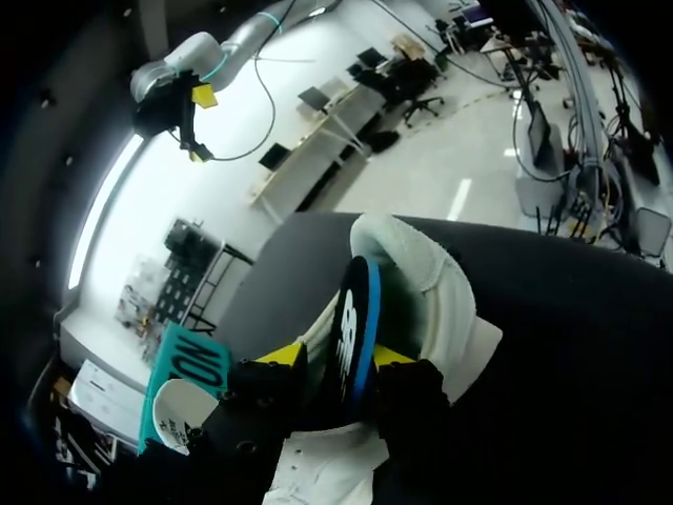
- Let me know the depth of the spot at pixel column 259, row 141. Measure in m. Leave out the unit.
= 2.51
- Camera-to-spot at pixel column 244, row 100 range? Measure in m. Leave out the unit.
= 2.26
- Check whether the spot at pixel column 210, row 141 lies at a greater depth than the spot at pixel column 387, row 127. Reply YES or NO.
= NO
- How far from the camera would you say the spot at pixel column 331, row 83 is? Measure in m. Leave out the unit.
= 2.73
